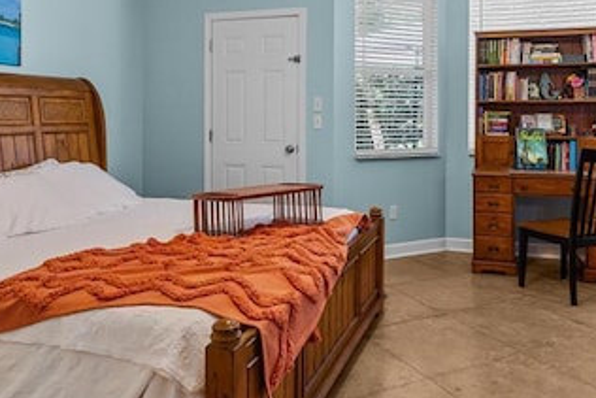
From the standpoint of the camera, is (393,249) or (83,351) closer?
(83,351)

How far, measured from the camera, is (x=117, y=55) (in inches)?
191

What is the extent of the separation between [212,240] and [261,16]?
271cm

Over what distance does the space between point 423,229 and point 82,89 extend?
3.12 meters

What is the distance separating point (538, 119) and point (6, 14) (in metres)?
4.16

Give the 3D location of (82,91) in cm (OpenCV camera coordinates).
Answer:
(-162, -82, 430)

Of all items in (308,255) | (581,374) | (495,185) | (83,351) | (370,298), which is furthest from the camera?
(495,185)

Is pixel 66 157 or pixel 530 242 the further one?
pixel 530 242

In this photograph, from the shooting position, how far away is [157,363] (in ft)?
5.75

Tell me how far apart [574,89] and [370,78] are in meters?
1.68

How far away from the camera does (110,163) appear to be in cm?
485

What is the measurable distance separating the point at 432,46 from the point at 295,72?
133 centimetres

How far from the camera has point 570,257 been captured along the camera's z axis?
3.77 metres

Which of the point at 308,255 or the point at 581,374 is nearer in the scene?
the point at 308,255

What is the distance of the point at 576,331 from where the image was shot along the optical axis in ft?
11.3

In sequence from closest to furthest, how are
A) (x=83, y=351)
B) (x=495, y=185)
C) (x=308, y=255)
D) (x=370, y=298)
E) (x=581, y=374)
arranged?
1. (x=83, y=351)
2. (x=308, y=255)
3. (x=581, y=374)
4. (x=370, y=298)
5. (x=495, y=185)

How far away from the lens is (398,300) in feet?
13.1

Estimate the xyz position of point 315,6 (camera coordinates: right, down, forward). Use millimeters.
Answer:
(152, -1604, 4593)

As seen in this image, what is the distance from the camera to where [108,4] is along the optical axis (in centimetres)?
468

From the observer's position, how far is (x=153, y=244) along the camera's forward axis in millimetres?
2625

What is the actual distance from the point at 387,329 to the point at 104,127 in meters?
2.58

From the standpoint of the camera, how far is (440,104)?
5130 millimetres

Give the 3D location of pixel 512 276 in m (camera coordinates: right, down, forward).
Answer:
(1.68, 0.58, 4.56)
